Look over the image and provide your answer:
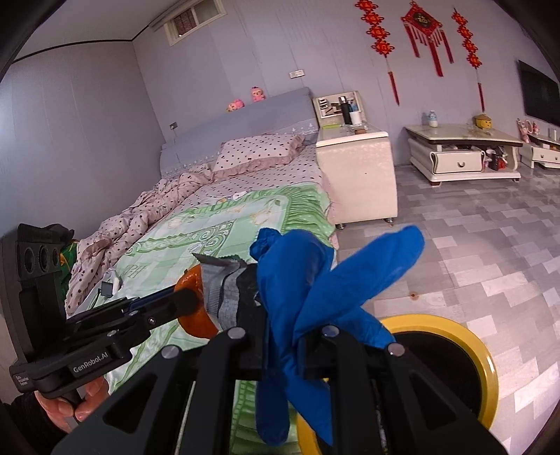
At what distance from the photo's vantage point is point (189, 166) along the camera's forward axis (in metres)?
2.228

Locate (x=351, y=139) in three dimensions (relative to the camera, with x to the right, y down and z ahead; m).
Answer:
(0.425, -0.584, 1.123)

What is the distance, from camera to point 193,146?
7.192ft

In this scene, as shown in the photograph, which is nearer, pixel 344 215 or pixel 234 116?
pixel 344 215

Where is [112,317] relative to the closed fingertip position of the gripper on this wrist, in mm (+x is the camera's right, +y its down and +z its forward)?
(-140, 29, 1)

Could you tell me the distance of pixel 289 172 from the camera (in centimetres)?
132.4

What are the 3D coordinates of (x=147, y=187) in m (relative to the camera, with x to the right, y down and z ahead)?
(-1.615, -0.627, 2.229)

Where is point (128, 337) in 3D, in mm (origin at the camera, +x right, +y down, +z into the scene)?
(-87, 57, 92)

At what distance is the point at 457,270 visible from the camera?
2.679ft

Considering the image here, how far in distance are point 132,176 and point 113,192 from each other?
13.83 inches

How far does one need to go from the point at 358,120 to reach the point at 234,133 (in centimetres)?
123.7

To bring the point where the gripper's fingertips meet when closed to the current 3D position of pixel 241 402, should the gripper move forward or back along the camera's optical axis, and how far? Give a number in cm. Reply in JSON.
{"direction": "forward", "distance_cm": 11.9}

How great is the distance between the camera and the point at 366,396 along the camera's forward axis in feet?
0.145

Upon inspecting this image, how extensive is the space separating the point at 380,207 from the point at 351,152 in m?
0.401

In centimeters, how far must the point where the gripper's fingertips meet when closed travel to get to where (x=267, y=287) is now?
4.1

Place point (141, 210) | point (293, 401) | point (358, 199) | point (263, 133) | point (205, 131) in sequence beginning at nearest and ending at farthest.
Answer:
point (293, 401), point (358, 199), point (141, 210), point (263, 133), point (205, 131)

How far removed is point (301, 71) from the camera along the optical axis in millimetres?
1754

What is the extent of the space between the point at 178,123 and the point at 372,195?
2.557 m

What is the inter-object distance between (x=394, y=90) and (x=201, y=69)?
7.248 feet

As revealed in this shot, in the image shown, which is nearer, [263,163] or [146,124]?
[263,163]

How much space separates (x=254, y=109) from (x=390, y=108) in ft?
4.740

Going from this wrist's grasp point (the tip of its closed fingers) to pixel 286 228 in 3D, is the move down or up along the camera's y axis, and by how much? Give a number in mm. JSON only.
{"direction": "up", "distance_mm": 66}

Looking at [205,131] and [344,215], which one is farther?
[205,131]

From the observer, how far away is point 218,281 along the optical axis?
0.119 meters

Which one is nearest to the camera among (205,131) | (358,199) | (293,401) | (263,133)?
(293,401)

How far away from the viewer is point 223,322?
0.107 m

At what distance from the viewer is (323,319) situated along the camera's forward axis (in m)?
0.080
